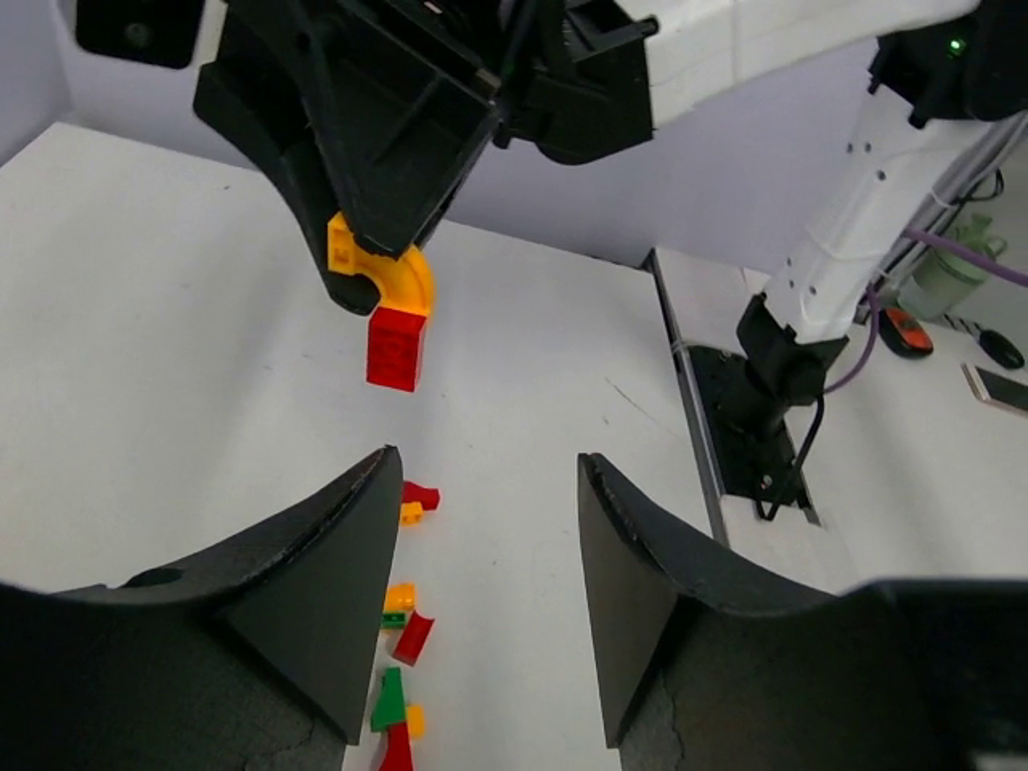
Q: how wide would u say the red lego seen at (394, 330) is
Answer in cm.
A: 1.6 cm wide.
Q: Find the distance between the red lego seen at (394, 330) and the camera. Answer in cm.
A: Its depth is about 18.9 cm.
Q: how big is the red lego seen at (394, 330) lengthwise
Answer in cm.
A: Somewhere around 2.5 cm.
